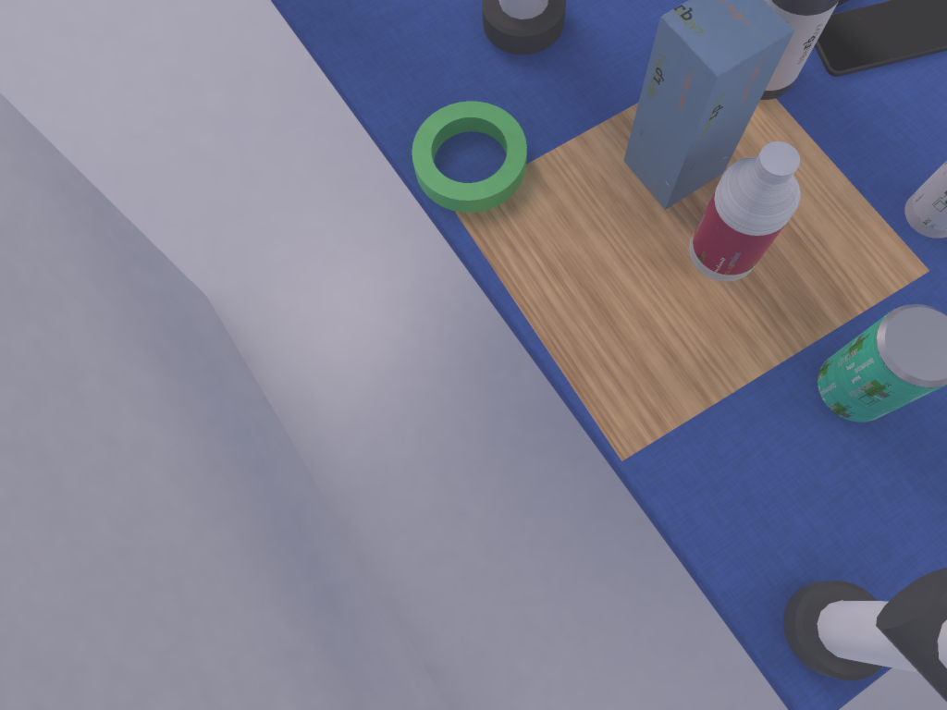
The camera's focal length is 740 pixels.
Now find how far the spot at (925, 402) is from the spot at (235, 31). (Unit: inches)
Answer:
Estimated: 72 inches.
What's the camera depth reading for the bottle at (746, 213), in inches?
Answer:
About 23 inches.
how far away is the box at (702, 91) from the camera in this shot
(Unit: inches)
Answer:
I'd say 22 inches.
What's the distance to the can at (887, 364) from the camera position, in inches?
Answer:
The can at (887, 364) sits about 22 inches away.
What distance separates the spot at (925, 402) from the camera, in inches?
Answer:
26 inches.
